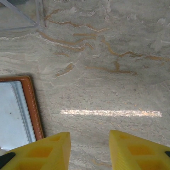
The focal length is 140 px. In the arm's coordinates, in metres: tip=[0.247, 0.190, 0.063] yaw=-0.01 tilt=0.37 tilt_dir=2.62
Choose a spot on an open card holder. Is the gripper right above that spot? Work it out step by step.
Open card holder: pixel (8, 113)
Going straight down, the gripper lands at: (105, 107)
Gap right in the image ≈ -0.119 m
Gap up in the image ≈ -0.017 m
Image right, in the arm's axes = (cos(yaw), sin(yaw)) = (cos(-0.01), sin(-0.01)) = (1.000, -0.010)
Image up, in the arm's axes = (-sin(yaw), cos(yaw)) = (0.010, 1.000)
Move = gap right × image right + gap up × image up = -0.119 × (1.000, -0.010) + (-0.017) × (0.010, 1.000) = (-0.119, -0.016) m
New position = tip + move = (0.247, 0.190) + (-0.119, -0.016) = (0.128, 0.174) m
Distance to move = √((-0.119)² + (-0.016)²) = 0.120 m
Lined up (within 0.02 m)? 0.120 ≥ 0.02, so no
